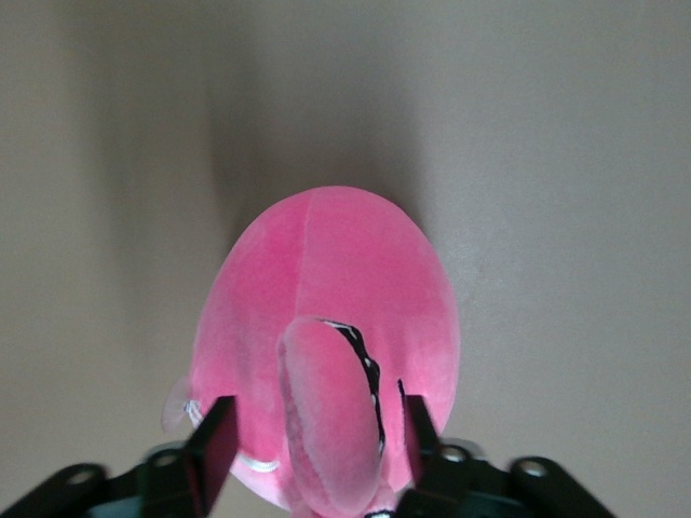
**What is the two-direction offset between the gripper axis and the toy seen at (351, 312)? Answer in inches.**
It's 0.5 in to the right and 1.4 in up in the gripper's frame.

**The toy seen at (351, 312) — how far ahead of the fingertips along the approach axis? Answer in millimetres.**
About 16 mm along the axis.

